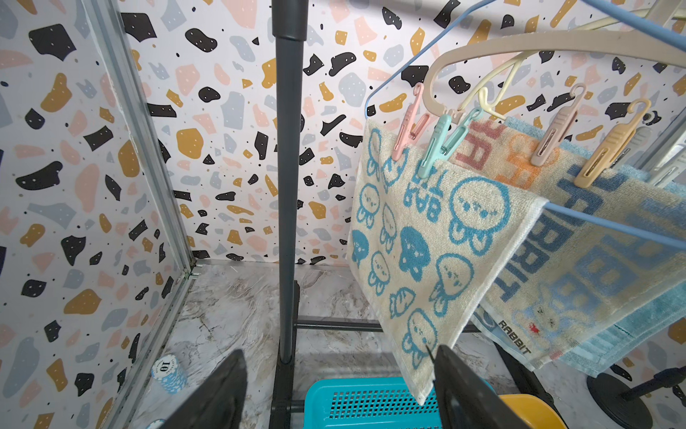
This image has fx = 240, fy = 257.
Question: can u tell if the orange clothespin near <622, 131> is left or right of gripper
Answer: Right

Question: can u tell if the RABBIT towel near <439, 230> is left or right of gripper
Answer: Right

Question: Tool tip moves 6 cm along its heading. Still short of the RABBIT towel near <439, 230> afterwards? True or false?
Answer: True

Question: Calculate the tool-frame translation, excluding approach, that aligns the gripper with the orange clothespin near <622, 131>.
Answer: Right: 260 mm; up: 59 mm

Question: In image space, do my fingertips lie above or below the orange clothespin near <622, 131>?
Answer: Below

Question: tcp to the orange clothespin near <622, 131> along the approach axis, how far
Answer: 169 mm

